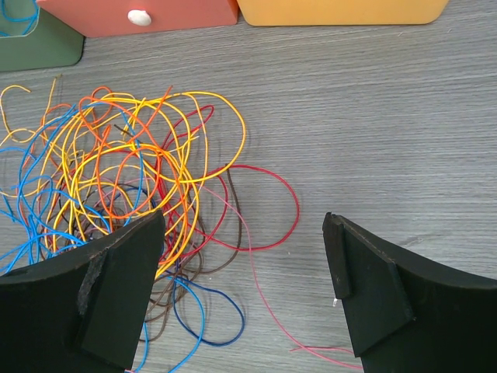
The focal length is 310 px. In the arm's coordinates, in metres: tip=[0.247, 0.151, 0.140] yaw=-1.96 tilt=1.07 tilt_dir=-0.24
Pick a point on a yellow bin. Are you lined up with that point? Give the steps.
Yellow bin: at (259, 12)
Where the gripper would land if lowered vertically: (282, 231)
Gap right in the image ≈ -0.014 m
Gap up in the image ≈ 0.197 m
Image right, in the arm's axes = (cos(yaw), sin(yaw)) = (cos(-1.96), sin(-1.96)) = (-0.379, -0.925)
Image up, in the arm's axes = (-sin(yaw), cos(yaw)) = (0.925, -0.379)
Move = gap right * image right + gap up * image up = -0.014 * (-0.379, -0.925) + 0.197 * (0.925, -0.379) = (0.188, -0.062) m
Target = tip + move = (0.247, 0.151) + (0.188, -0.062) = (0.435, 0.089) m
Length of the move = sqrt(0.188^2 + (-0.062)^2) = 0.198 m
Lined up (within 0.02 m)? 0.198 >= 0.02, so no
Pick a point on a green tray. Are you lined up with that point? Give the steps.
Green tray: at (52, 44)
Where the gripper would land if lowered vertically: (282, 231)
Gap right in the image ≈ -0.229 m
Gap up in the image ≈ 0.188 m
Image right, in the arm's axes = (cos(yaw), sin(yaw)) = (cos(-1.96), sin(-1.96)) = (-0.379, -0.925)
Image up, in the arm's axes = (-sin(yaw), cos(yaw)) = (0.925, -0.379)
Move = gap right * image right + gap up * image up = -0.229 * (-0.379, -0.925) + 0.188 * (0.925, -0.379) = (0.261, 0.141) m
Target = tip + move = (0.247, 0.151) + (0.261, 0.141) = (0.508, 0.292) m
Length of the move = sqrt(0.261^2 + 0.141^2) = 0.297 m
Lined up (within 0.02 m)? 0.297 >= 0.02, so no
